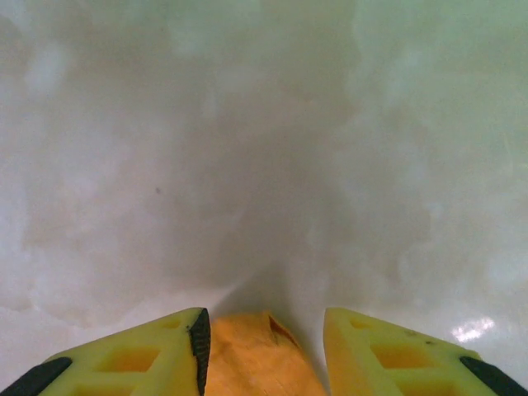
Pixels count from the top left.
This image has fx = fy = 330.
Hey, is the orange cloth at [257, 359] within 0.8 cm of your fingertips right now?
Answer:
Nope
